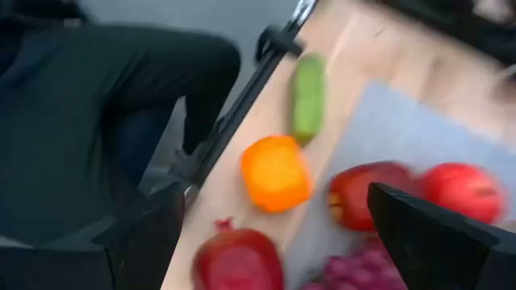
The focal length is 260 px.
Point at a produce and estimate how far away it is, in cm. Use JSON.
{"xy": [237, 264], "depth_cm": 19.9}
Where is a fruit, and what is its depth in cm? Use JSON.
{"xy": [461, 188], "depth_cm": 25.5}
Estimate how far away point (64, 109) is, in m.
0.48
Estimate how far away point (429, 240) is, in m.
0.07
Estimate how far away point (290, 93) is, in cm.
34.1
